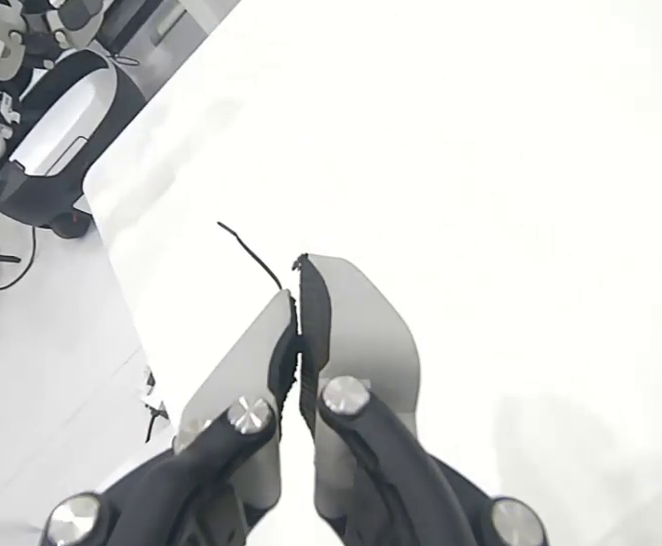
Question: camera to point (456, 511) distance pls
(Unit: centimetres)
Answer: Somewhere near 6.6 cm.

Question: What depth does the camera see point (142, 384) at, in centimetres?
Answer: The camera is 143.7 cm from point (142, 384).

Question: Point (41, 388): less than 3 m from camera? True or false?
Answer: true

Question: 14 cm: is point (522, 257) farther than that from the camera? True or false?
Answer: true

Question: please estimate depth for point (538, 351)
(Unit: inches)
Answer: Maybe 10.4 in.

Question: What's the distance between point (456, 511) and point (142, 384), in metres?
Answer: About 1.545 m apart.

